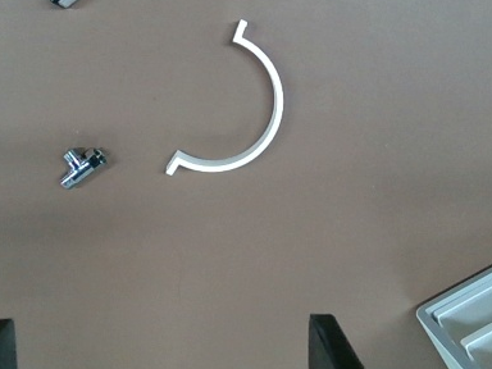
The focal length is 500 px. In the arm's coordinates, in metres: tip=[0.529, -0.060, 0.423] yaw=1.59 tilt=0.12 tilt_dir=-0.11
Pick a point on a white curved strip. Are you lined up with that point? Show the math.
White curved strip: at (182, 159)
Where the gripper would land: (192, 118)
Error right in the image ≈ -0.013 m
Error up in the image ≈ -0.046 m
Image right, in the arm's axes = (cos(yaw), sin(yaw)) = (cos(1.59), sin(1.59)) = (-0.019, 1.000)
Image up, in the arm's axes = (-sin(yaw), cos(yaw)) = (-1.000, -0.019)
Move = error right × image right + error up × image up = -0.013 × (-0.019, 1.000) + (-0.046) × (-1.000, -0.019) = (0.046, -0.012) m
Target = tip + move = (0.529, -0.060) + (0.046, -0.012) = (0.575, -0.072) m
Length of the move = √(0.046² + (-0.012)²) = 0.048 m
Lined up (within 0.02 m)? 0.048 ≥ 0.02, so no
